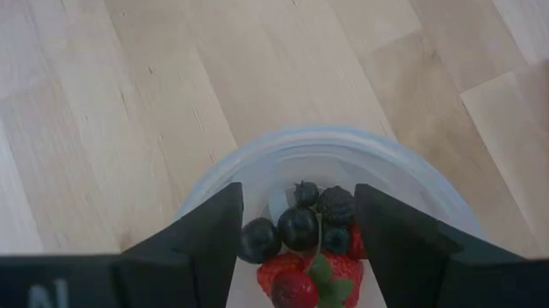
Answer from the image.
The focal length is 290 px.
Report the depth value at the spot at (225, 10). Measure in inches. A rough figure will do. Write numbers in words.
eight inches

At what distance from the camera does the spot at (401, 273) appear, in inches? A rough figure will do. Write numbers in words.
three inches

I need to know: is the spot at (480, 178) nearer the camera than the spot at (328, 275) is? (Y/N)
N

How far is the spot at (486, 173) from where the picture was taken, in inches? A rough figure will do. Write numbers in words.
seven inches

